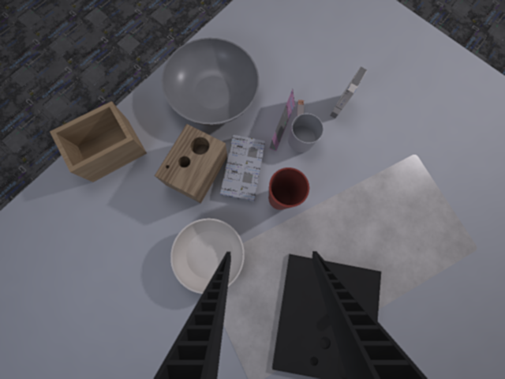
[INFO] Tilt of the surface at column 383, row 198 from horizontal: 0°
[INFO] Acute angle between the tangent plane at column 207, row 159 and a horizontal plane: 0°
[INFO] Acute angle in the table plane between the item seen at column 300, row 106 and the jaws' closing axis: 85°
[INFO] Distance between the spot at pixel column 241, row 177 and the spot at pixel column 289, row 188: 9.4 cm
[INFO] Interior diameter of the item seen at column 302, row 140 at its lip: 5.9 cm
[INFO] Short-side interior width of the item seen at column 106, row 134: 7.0 cm
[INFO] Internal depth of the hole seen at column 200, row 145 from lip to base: 3.5 cm
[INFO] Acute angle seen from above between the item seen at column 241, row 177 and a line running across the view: 79°
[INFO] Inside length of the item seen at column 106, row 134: 10.0 cm
